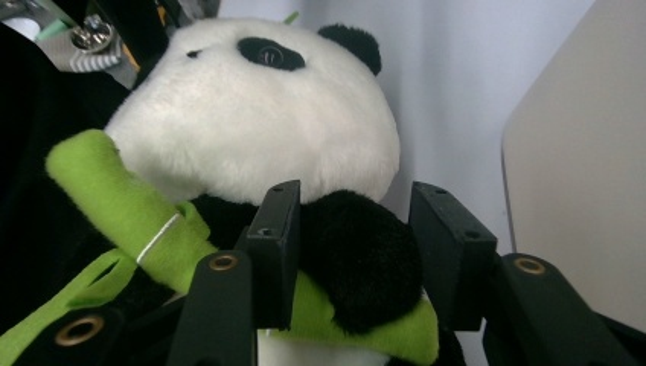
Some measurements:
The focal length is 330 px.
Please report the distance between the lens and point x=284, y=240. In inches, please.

2.7 inches

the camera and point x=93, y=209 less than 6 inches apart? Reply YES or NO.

YES

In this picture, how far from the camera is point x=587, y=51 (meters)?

0.121 meters

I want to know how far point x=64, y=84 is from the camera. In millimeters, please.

333 millimeters

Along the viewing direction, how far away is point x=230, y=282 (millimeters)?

61 millimeters

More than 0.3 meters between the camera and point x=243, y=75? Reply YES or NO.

NO

